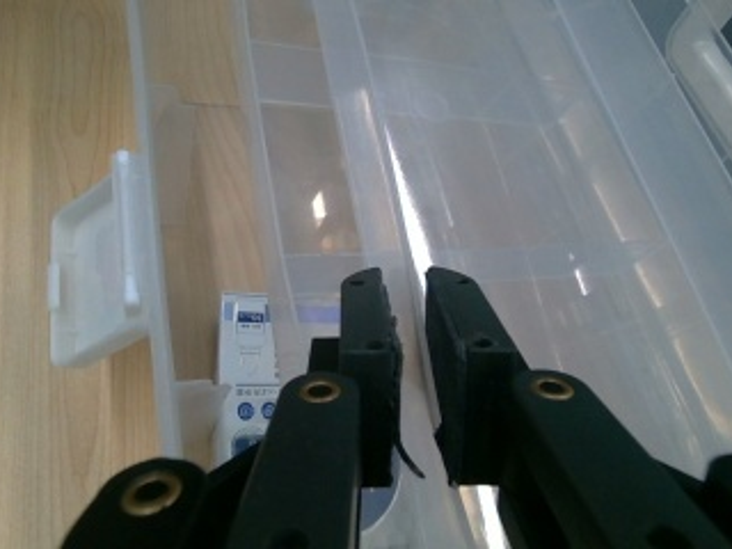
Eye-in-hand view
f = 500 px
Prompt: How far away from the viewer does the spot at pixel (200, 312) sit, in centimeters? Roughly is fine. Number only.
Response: 26

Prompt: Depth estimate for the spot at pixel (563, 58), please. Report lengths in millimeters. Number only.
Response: 259

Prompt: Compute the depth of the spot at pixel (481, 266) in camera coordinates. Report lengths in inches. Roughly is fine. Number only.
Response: 9

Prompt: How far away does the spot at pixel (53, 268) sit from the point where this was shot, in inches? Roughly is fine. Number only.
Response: 8

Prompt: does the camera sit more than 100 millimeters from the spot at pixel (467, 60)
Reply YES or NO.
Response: YES

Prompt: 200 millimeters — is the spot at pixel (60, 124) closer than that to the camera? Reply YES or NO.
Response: NO

